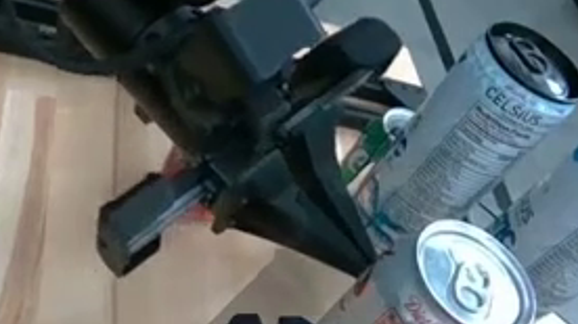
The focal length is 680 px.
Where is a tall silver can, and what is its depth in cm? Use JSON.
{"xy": [505, 95], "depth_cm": 30.5}
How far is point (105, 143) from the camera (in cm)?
60.1
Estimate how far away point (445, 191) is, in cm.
34.8
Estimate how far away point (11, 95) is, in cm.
59.5
